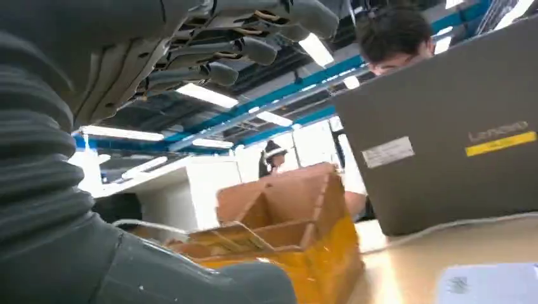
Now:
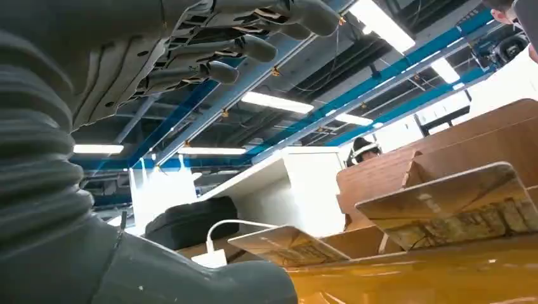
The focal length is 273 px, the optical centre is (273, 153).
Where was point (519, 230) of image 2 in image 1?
[259, 247]
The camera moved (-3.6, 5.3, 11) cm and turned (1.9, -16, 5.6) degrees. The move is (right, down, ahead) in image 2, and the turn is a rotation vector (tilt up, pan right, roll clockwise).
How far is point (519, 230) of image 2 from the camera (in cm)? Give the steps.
Same point in image 1: (259, 247)
Lens distortion: small
Corrected for the turn = (259, 247) rotated by (-1.9, 16, -5.6) degrees = (347, 257)
Disparity in x = 347 - 519 = -172 px
Pixels from centre = 347 - 273 = 74 px
Depth = (focal length × move right - pixels from centre × move ahead) / disparity = (273 × (-3.6) - 74 × 11) / (-172) = (-982.8 - 814) / (-172) = -1796.8 / (-172) = 10.4 cm
